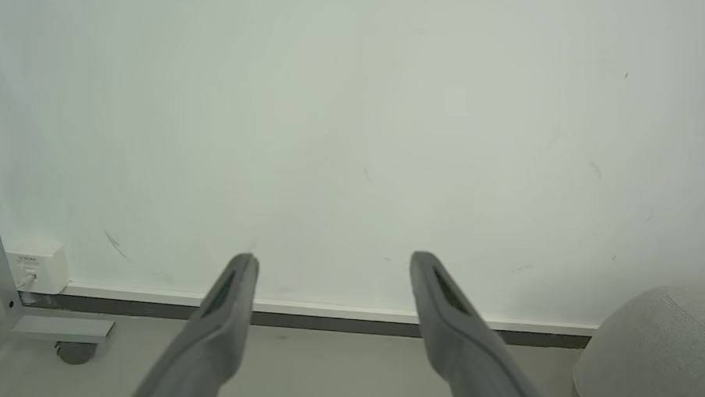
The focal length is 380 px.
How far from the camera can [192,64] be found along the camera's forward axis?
1.952 ft

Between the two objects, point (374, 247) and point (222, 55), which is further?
point (374, 247)

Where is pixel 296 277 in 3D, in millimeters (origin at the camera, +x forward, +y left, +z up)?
(758, 114, -162)

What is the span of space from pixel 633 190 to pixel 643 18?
305 millimetres

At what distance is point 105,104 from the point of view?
0.601m

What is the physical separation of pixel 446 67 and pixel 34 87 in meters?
0.665

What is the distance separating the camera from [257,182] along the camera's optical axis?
675mm

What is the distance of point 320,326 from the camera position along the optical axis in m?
0.807

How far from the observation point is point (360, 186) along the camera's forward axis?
697mm

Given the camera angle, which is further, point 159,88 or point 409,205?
point 409,205

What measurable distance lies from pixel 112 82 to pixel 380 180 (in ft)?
1.552

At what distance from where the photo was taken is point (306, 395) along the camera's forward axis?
2.143ft

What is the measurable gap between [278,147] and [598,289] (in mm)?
748

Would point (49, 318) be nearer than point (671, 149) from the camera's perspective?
Yes

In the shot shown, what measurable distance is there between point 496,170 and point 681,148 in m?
0.347

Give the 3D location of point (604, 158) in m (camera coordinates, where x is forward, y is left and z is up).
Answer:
(0.719, -0.458, 0.072)

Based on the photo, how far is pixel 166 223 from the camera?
687 mm

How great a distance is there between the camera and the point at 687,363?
0.479 meters

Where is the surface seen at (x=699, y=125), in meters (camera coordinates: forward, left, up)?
(0.710, -0.624, 0.131)

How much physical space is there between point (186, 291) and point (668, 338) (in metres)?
0.812

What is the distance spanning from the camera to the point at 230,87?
0.613 metres
